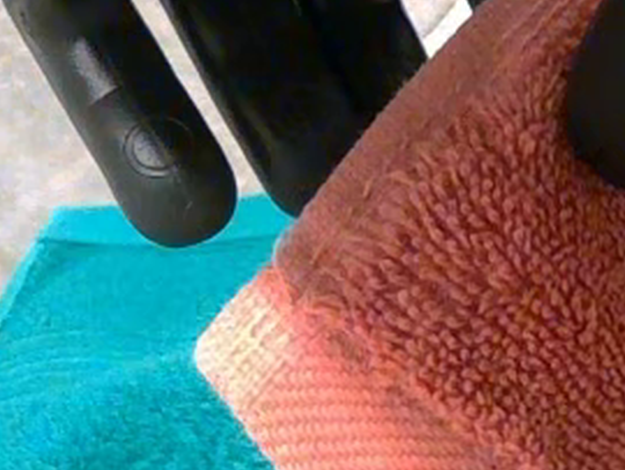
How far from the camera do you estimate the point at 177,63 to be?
59.3cm

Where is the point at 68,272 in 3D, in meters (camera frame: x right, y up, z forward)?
(-0.087, -0.013, 0.340)

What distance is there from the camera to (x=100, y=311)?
12.22 inches

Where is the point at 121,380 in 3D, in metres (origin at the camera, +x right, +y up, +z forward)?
(-0.046, -0.035, 0.228)

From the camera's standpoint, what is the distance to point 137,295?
1.017 feet

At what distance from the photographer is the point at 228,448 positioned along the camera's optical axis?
197mm

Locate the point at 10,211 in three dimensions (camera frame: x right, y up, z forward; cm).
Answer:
(-18.8, 1.5, 59.8)

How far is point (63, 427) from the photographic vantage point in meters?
0.228

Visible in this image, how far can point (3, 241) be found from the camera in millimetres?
603

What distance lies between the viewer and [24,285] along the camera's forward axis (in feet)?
1.137

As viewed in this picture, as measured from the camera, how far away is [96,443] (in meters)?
0.219

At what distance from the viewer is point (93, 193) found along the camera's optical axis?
60.5 cm
